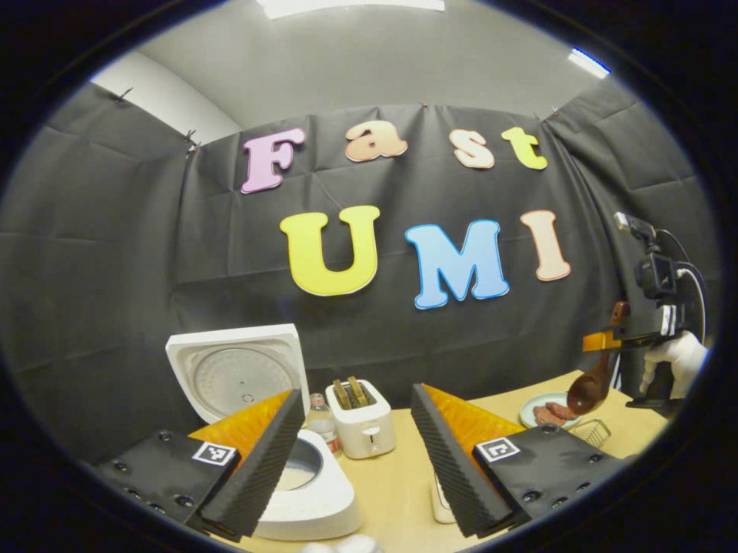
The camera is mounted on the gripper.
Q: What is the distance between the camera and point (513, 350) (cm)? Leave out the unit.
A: 78.0
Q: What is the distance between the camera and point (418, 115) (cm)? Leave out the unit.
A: 90.9
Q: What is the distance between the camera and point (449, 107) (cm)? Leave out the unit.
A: 91.8
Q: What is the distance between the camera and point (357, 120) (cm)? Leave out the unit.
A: 92.1
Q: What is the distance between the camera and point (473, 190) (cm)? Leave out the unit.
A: 86.6
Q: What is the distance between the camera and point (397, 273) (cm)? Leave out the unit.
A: 84.0
